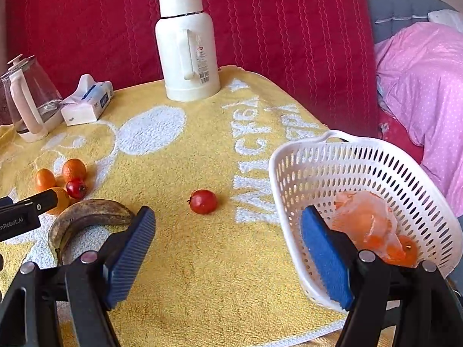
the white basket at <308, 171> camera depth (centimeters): 22.2
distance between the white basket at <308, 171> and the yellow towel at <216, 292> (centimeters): 14.2
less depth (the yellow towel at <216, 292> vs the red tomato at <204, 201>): yellow towel
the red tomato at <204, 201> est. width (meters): 0.030
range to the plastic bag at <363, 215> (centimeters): 16.9
